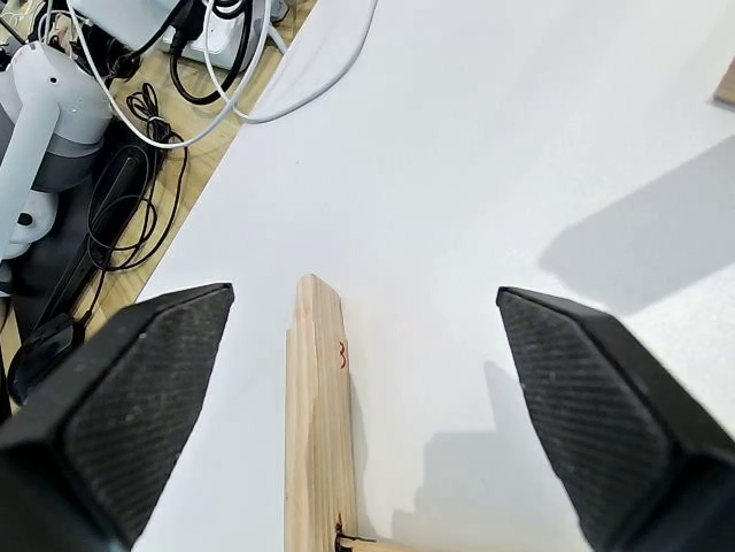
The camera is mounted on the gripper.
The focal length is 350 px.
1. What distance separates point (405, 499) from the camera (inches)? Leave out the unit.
6.6
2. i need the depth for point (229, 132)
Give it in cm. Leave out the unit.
33.3
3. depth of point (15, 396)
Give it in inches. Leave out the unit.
14.3
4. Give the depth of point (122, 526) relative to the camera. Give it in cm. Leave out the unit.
5.8
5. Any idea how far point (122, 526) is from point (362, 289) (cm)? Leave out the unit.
16.2
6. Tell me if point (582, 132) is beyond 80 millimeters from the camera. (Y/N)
Y
